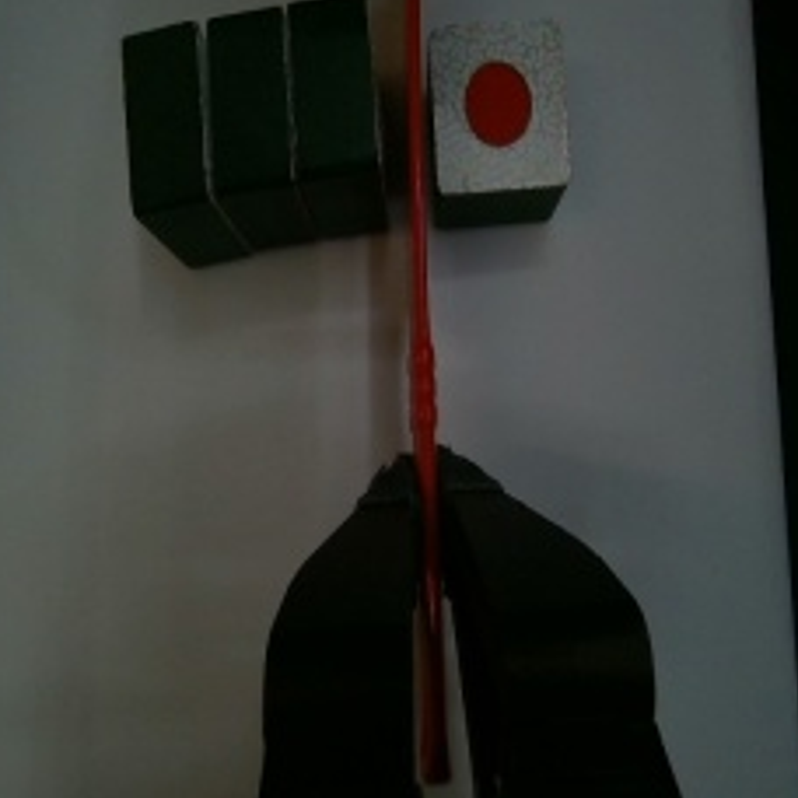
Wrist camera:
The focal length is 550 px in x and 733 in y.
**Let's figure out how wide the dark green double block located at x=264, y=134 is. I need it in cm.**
6.0 cm

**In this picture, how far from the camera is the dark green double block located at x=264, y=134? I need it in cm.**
13.2 cm

